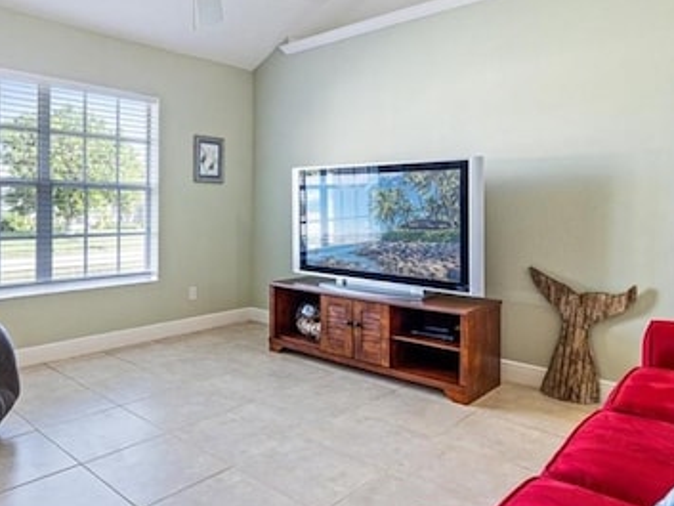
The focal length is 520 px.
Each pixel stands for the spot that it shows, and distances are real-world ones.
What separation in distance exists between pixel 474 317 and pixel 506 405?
1.75ft

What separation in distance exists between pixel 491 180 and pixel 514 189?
0.16 m

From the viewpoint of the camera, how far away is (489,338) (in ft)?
11.7

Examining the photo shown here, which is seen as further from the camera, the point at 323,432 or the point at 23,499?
the point at 323,432

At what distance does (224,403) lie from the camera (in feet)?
10.2

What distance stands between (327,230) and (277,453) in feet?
6.26

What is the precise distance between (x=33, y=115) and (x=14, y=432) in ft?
7.51

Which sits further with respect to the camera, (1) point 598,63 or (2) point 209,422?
(1) point 598,63

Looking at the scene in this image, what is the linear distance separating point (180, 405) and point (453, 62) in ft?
9.90

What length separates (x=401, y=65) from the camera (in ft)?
13.5

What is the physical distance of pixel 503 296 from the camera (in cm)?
383

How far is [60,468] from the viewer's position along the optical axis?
2.23m

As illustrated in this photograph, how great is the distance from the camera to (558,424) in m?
3.12

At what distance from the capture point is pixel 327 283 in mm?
4254

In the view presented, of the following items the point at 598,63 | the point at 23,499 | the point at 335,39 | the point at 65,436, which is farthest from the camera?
the point at 335,39

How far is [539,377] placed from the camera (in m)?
3.71

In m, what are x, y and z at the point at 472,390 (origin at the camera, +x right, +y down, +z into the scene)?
(0.77, 0.81, 3.40)

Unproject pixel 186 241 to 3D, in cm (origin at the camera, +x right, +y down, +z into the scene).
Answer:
(-142, -11, 464)

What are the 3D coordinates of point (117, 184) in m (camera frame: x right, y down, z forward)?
(-1.88, -0.59, 4.12)

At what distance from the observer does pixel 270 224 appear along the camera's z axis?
5.10 metres

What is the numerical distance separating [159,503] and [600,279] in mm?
2803

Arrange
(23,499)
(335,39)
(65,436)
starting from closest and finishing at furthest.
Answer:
(23,499) < (65,436) < (335,39)
